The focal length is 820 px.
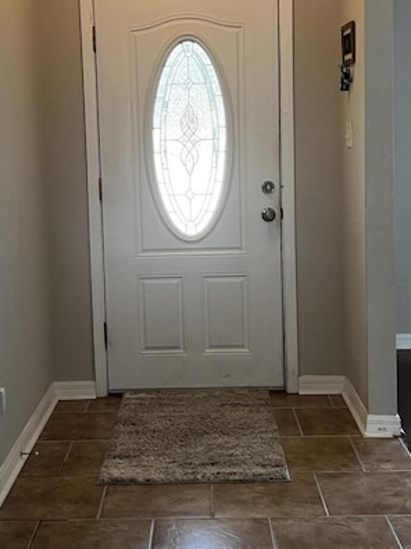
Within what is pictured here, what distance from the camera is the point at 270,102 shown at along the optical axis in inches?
165

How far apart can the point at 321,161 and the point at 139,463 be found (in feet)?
5.84

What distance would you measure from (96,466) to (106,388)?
947mm

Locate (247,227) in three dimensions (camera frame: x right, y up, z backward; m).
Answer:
(0.22, 0.25, -4.31)

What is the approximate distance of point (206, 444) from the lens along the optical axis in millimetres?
3713

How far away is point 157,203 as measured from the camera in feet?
14.1

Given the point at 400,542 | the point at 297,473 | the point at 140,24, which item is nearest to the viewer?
the point at 400,542

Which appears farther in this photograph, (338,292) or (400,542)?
(338,292)

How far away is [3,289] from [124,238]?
43.5 inches

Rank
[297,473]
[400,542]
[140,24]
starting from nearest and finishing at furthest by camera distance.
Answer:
[400,542] < [297,473] < [140,24]

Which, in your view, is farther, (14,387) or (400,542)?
(14,387)

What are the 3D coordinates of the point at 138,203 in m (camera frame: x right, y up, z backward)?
(-0.36, 0.38, -4.30)

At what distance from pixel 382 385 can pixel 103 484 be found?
1.31m

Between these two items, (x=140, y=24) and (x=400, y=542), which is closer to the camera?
(x=400, y=542)

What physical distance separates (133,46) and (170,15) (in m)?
0.24

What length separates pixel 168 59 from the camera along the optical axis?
4.17 m

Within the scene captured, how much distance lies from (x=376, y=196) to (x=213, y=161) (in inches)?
38.9

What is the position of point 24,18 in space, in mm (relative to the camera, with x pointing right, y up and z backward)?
(-873, 1231, -3833)

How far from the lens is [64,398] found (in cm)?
442

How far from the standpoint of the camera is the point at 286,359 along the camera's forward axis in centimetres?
442

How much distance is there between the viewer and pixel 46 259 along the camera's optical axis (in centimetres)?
425

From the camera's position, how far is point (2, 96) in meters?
3.36

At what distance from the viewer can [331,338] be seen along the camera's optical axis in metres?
4.39
